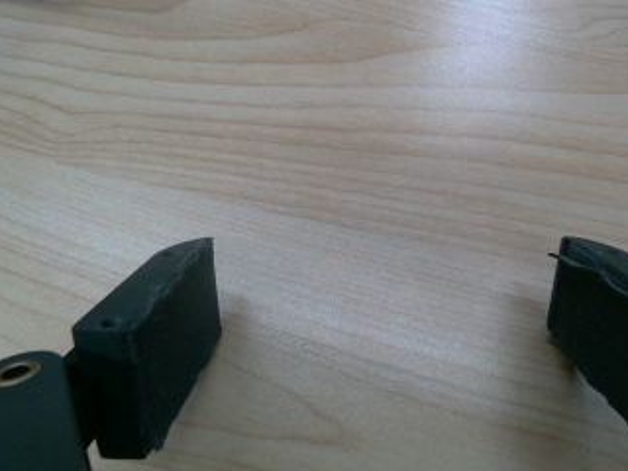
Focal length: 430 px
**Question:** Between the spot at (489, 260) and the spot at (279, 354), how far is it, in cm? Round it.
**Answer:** In the real scene, the spot at (279, 354) and the spot at (489, 260) are separated by 6 centimeters, point to point.

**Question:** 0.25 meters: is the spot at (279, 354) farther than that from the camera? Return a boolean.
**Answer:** False

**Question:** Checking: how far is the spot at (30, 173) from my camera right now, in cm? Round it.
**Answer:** Measured from the camera, the spot at (30, 173) is 13 centimeters away.

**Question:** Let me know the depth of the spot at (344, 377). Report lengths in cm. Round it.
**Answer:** The camera sees the spot at (344, 377) at a depth of 10 centimeters.

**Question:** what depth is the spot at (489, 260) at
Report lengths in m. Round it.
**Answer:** The z-distance from the camera to the spot at (489, 260) is 0.11 meters.

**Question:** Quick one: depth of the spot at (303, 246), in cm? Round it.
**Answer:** From the viewpoint of this photo, the spot at (303, 246) is 11 centimeters away.

